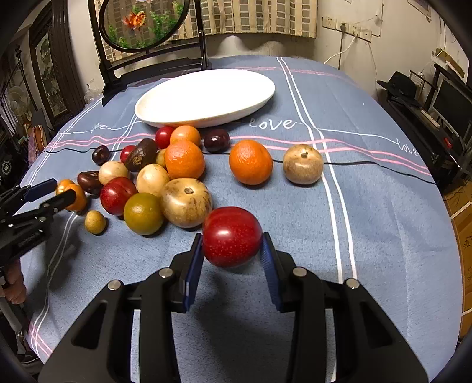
Depth-wise, of the tan fruit near (185, 198) and the plate, the nearer is the tan fruit.
The physical width of the tan fruit near (185, 198) comes out to 1.7 inches.
